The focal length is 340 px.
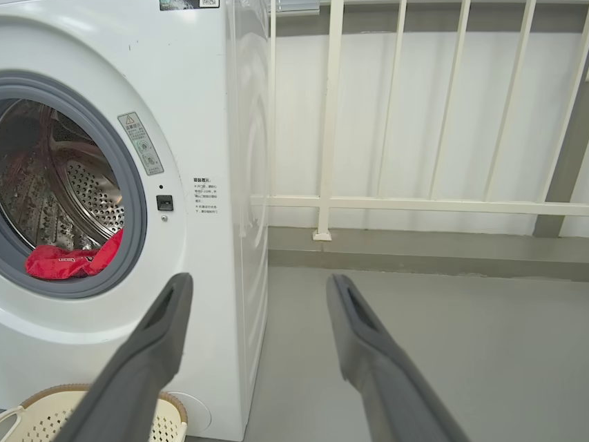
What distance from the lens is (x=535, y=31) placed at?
1.14 meters

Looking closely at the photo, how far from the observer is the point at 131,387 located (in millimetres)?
58

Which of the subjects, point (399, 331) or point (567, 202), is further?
point (567, 202)

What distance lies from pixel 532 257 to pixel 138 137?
1258 millimetres

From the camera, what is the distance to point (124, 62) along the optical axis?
358mm

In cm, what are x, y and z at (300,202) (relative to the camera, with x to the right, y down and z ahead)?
(1.9, -6.5, 120.3)

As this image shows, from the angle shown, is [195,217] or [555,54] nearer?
[195,217]

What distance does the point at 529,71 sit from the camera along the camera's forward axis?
3.869 feet

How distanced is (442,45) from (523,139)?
1.446 ft

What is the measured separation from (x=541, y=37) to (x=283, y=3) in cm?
81.6

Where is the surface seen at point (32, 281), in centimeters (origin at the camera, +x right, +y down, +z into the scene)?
(-41.8, 9.7, 48.4)

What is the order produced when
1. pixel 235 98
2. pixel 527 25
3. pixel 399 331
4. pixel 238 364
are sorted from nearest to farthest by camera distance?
pixel 235 98
pixel 238 364
pixel 399 331
pixel 527 25

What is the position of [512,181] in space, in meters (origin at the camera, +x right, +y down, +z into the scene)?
(0.774, -0.142, 1.308)

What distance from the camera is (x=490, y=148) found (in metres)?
1.25

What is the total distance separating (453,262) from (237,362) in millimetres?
912

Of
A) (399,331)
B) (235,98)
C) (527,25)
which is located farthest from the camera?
(527,25)

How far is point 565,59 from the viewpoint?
1158 mm

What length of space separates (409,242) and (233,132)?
1008 millimetres

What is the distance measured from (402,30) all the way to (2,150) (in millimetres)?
1117

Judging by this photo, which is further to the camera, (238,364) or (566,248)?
(566,248)

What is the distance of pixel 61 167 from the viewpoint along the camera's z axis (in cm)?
73.9

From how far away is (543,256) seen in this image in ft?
3.92

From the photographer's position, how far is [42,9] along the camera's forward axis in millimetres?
342
